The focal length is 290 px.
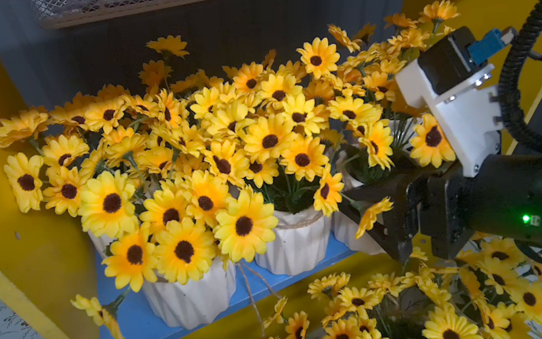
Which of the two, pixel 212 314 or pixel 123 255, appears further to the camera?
pixel 212 314

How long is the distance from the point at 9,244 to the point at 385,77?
0.334m

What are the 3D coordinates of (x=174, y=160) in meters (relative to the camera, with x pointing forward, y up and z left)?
(0.211, 0.006, 0.071)

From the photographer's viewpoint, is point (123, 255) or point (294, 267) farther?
point (294, 267)

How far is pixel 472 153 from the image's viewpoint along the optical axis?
8.53 inches

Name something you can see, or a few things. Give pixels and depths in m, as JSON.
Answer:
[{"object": "white pot", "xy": [344, 234], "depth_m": 0.311}]

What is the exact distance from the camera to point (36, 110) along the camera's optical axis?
0.227 meters

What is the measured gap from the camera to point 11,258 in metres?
0.166

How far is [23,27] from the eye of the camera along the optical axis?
36.9 centimetres

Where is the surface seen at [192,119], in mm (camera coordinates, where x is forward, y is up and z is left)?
(284, 44, 77)

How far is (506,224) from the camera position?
0.205m

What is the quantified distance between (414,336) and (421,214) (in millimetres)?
123

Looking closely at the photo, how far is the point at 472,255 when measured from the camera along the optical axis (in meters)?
0.304

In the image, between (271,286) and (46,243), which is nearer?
(46,243)

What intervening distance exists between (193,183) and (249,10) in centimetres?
40.5

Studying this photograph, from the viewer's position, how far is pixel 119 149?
22.1 cm

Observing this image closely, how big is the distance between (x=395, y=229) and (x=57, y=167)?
0.885 ft

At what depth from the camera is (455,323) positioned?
24.0 centimetres
